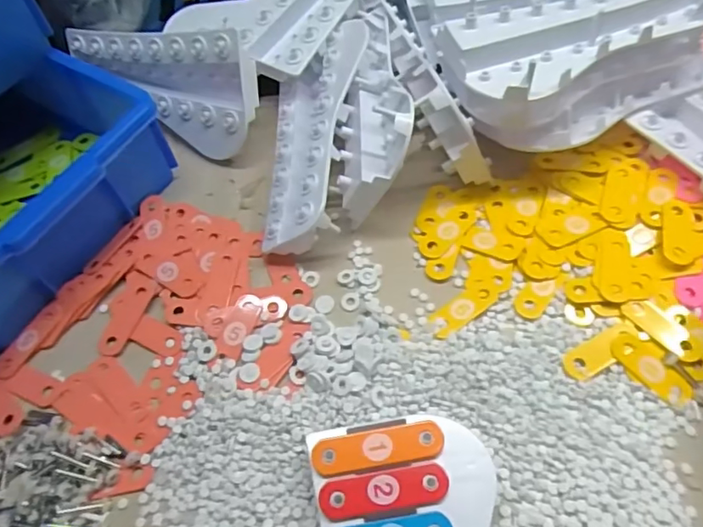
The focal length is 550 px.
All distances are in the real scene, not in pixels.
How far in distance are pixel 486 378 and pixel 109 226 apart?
35.3cm

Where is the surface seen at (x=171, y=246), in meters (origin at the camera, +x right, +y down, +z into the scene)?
(-0.161, -0.015, 0.489)

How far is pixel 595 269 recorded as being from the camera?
44.1cm

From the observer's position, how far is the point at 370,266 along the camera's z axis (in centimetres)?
46.7

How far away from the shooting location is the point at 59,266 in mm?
466

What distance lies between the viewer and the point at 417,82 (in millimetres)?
500

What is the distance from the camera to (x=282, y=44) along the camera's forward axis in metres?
0.535

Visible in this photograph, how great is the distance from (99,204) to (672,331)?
469 millimetres

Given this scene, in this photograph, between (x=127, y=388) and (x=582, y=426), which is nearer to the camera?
(x=582, y=426)

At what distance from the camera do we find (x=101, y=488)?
1.272ft

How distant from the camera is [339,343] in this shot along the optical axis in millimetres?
431

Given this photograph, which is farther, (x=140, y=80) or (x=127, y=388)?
(x=140, y=80)

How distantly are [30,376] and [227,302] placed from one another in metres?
0.165

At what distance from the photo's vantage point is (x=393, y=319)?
44.1 cm

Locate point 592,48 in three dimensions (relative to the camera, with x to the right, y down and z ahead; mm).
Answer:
(190, -169, 431)

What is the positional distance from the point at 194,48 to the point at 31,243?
0.222 meters

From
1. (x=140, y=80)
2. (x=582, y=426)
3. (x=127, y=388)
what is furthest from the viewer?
(x=140, y=80)

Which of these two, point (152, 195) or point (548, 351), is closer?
point (548, 351)

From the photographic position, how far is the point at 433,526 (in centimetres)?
33.0

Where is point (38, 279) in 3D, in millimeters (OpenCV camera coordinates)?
(-257, 13, 450)

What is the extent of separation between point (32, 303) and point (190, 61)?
0.256 m

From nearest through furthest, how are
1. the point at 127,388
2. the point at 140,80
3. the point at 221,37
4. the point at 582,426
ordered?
the point at 582,426, the point at 127,388, the point at 221,37, the point at 140,80

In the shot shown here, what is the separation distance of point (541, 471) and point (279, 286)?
0.245 m
